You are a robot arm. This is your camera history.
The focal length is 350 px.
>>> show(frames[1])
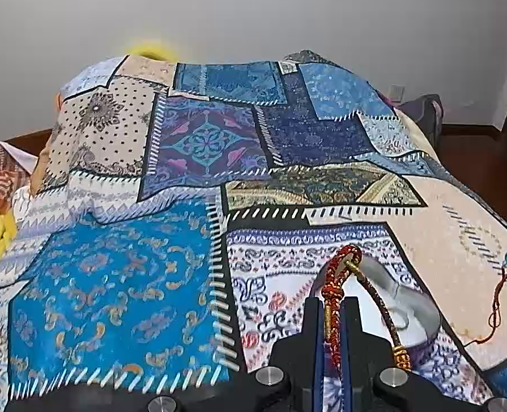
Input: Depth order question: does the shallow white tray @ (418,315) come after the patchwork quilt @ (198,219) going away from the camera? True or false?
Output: False.
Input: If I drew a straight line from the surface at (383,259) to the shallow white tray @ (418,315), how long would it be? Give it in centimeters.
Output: 8.7 centimetres.
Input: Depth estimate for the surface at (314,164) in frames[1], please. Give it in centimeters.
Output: 54.8 centimetres.
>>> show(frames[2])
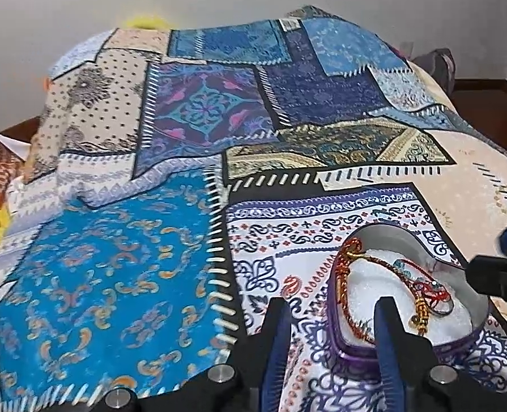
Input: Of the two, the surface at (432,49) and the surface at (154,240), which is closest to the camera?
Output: The surface at (154,240).
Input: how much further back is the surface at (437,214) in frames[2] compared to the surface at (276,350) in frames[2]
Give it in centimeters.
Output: 17.1 centimetres.
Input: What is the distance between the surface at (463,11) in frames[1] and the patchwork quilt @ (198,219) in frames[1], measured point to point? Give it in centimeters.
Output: 180.2 centimetres.
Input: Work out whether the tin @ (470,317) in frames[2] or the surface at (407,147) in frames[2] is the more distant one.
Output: The surface at (407,147) in frames[2].
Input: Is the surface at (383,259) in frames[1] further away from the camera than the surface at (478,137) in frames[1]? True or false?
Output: False.
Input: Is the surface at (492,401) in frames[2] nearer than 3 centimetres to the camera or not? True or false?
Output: False.
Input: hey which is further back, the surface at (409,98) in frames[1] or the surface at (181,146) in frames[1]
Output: The surface at (409,98) in frames[1].
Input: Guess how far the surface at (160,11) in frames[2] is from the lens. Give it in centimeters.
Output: 119.2 centimetres.
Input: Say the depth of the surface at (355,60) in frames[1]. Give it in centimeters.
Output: 149.5 centimetres.
